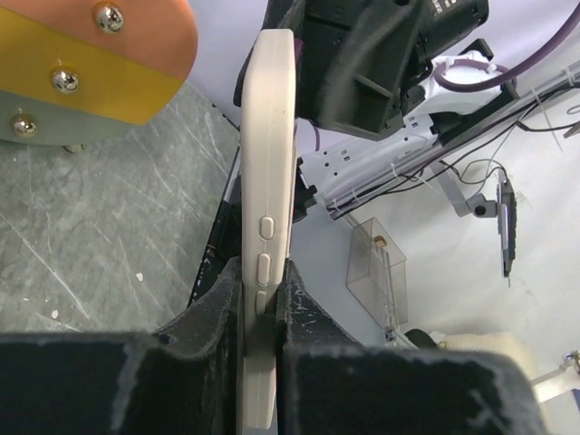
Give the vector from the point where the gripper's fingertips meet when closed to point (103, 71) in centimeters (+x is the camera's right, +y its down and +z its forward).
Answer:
(-15.9, -15.0, 19.9)

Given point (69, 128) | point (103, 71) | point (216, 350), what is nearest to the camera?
point (216, 350)

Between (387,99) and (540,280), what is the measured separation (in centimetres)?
151.5

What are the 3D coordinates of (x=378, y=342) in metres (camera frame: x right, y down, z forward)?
(0.191, 0.270, 0.850)

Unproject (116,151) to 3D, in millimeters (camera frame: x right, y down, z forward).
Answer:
(-234, -89, 522)

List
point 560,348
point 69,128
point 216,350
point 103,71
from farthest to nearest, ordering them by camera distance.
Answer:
point 560,348 > point 69,128 > point 103,71 > point 216,350

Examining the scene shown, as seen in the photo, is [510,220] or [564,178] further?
[564,178]

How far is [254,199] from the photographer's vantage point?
10.2 cm

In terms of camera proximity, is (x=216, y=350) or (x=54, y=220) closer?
(x=216, y=350)

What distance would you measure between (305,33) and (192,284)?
390 millimetres

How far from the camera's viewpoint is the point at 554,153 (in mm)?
1065

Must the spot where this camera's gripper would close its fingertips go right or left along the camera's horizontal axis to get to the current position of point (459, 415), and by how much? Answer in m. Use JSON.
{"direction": "right", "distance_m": 0.023}

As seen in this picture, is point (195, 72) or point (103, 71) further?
point (195, 72)

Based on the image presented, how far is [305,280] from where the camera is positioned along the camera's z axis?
0.74 meters

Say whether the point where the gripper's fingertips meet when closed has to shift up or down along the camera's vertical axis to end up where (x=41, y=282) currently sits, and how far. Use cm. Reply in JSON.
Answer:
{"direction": "down", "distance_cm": 4.4}

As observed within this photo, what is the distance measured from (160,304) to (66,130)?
220 mm

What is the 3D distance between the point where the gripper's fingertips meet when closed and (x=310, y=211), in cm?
74.4

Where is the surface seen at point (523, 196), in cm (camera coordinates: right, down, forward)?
(69.4, -6.3, 116.9)

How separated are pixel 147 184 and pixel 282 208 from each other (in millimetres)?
480

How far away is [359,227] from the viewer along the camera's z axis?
3.449 feet

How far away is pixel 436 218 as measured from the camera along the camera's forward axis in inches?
49.04

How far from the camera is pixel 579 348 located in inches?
65.99

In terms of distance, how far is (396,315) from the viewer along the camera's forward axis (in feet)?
3.10

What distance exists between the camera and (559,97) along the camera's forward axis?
72.7cm

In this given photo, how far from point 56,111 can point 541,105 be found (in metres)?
0.80

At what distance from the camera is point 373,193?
0.91m
